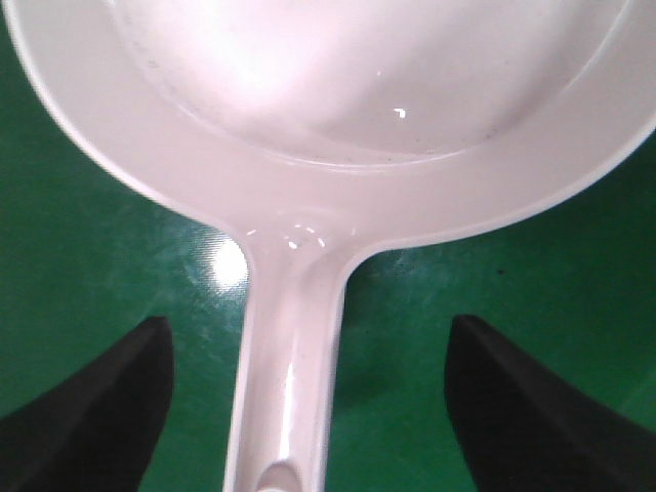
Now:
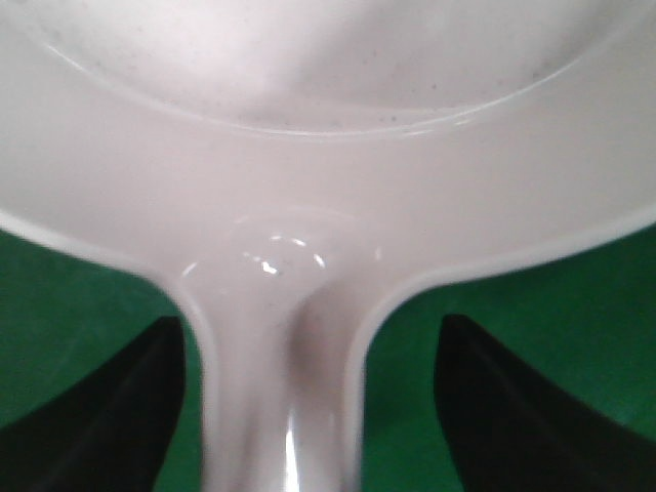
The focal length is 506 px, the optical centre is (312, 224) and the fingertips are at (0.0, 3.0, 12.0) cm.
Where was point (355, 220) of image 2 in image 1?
[345, 217]
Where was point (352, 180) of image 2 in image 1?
[353, 195]
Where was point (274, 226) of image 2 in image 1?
[297, 218]
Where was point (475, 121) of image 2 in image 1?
[443, 164]
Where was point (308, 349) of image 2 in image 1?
[311, 291]
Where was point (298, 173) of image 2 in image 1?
[319, 188]
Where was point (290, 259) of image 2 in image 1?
[307, 241]
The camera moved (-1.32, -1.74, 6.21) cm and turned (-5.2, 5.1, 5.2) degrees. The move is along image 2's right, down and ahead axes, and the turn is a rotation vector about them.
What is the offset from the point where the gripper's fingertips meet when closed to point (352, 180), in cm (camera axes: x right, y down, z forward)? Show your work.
In image 1: (353, 195)
Lens distortion: small
Without the rotation = (353, 195) rotated by (5.2, -5.1, -5.2) degrees = (303, 147)
Shift in x = 303 - 352 = -49 px
Pixels from centre = 303 - 312 = -9 px
Depth = (focal length * move right - pixels from centre * move ahead) / shift = (506 * (-1.32) - (-9) * 6.21) / (-49) = (-667.92 - (-55.89)) / (-49) = -612.03 / (-49) = 12.5 cm
Right of the camera = (x - centre x) * depth / focal length = (352 - 312) * 12.5 / 506 = 1.0 cm
Down from the camera = (y - centre y) * depth / focal length = (180 - 224) * 12.5 / 506 = -1.1 cm
Offset = (right, down, depth) - fingertips = (1.0, -1.1, 12.5) - (0.0, 3.0, 12.0) = (1.0, -4.1, 0.5) cm
Between the fingers? no
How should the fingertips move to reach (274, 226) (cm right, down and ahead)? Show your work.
In image 1: (297, 218)
Lens distortion: small
Without the rotation = (297, 218) rotated by (5.2, -5.1, -5.2) degrees = (249, 175)
Shift in y = 175 - 226 = -51 px
Pixels from centre = 175 - 224 = -49 px
Depth = (focal length * move down - pixels from centre * move ahead) / shift = (506 * (-1.74) - (-49) * 6.21) / (-51) = (-880.44 - (-304.29)) / (-51) = -576.15 / (-51) = 11.3 cm
Right of the camera = (x - centre x) * depth / focal length = (274 - 312) * 11.3 / 506 = -0.8 cm
Down from the camera = (y - centre y) * depth / focal length = (226 - 224) * 11.3 / 506 = 0.0 cm
Offset = (right, down, depth) - fingertips = (-0.8, 0.0, 11.3) - (0.0, 3.0, 12.0) = (-0.8, -3.0, -0.7) cm
Between the fingers? no
